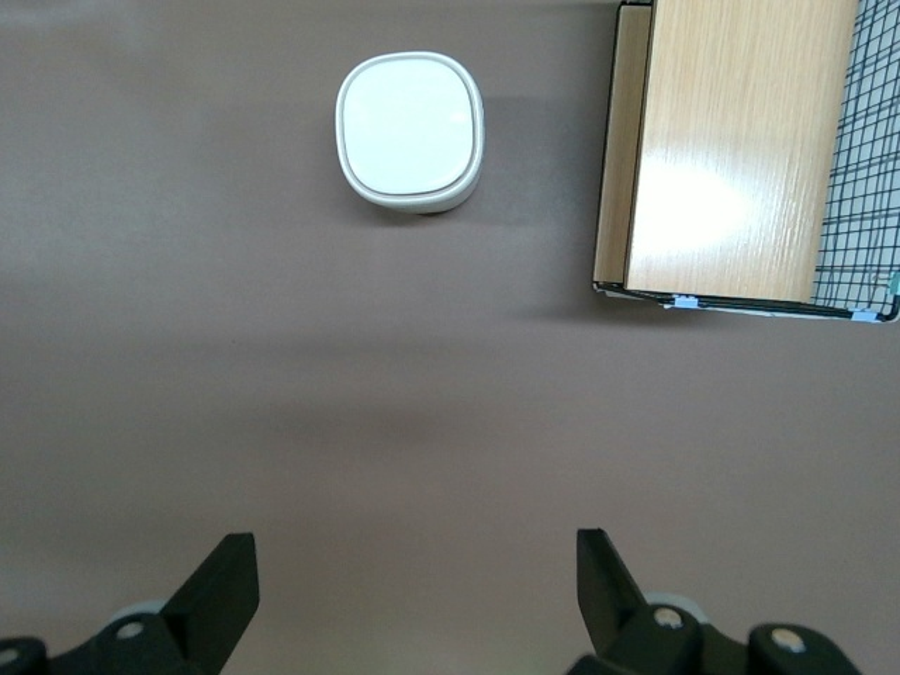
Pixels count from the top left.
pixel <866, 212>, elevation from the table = 215 millimeters
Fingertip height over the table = 484 millimeters
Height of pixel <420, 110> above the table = 137 millimeters
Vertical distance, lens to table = 630 millimeters
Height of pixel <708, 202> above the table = 164 millimeters
